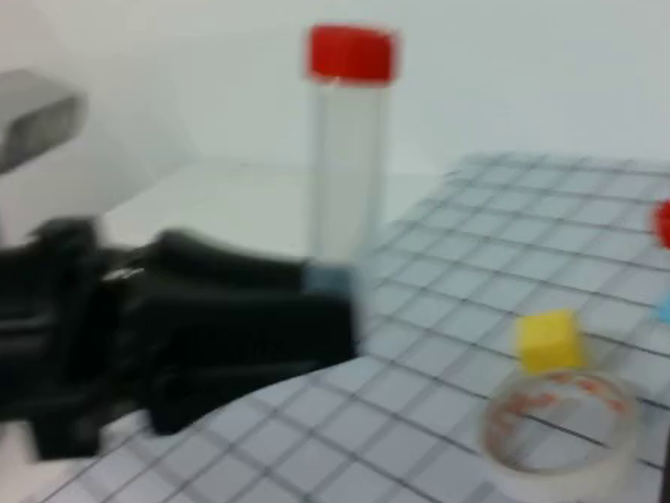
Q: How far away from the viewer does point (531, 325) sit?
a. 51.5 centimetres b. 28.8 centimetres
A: a
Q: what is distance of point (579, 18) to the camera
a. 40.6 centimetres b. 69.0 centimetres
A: b
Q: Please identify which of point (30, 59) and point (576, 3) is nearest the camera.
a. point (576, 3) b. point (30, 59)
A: a
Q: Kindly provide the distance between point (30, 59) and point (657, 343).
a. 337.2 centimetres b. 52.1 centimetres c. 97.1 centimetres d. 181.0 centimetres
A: c
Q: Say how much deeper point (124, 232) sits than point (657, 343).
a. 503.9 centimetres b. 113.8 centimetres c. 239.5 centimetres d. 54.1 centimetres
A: d
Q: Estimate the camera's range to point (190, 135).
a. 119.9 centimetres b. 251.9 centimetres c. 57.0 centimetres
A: a
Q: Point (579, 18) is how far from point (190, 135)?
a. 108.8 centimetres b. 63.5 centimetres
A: b
